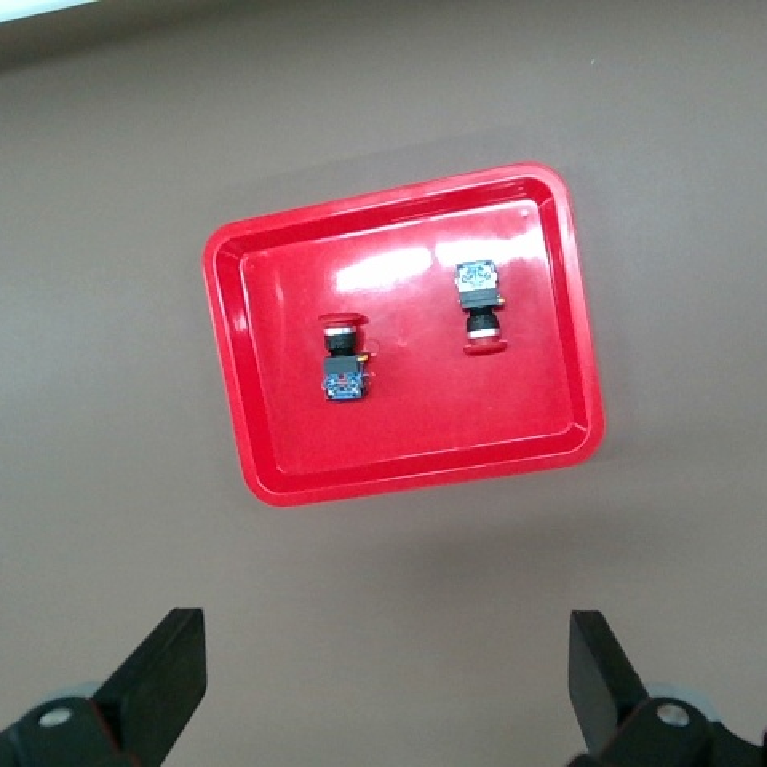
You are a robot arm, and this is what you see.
How far forward along the gripper's axis does the red tray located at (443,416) sit relative to the gripper's fingertips in centimetres? Number only. 42
The red tray, relative to the gripper: left side or right side? right
